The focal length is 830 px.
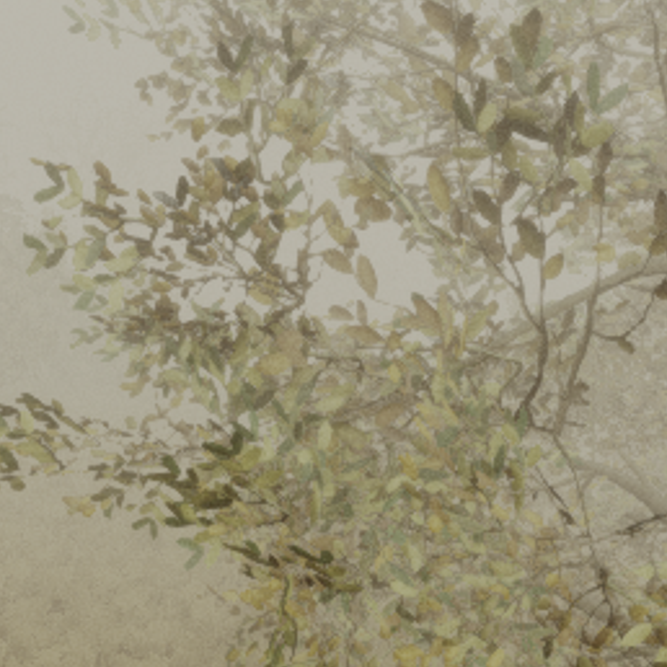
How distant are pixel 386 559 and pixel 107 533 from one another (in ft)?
38.6

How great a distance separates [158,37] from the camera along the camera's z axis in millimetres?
6496

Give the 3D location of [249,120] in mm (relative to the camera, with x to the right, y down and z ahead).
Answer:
(-463, -1144, 4578)

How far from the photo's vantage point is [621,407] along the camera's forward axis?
41.4 feet

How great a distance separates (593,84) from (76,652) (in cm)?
1070

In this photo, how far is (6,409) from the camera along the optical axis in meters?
5.78

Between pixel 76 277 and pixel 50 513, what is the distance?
42.2 feet

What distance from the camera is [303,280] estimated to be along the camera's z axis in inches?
189

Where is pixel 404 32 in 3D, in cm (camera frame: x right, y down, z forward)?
(58, -247, 703)

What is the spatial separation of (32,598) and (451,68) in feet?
32.2

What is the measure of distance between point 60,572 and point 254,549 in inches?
439

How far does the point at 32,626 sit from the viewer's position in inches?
472

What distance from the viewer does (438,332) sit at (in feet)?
17.0

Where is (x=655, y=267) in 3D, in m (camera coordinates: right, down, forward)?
(2.48, -0.49, 6.47)

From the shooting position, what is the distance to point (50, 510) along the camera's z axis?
1626 cm

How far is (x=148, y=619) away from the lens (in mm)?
13242

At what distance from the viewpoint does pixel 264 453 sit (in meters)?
4.59

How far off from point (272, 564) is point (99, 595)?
11054 millimetres
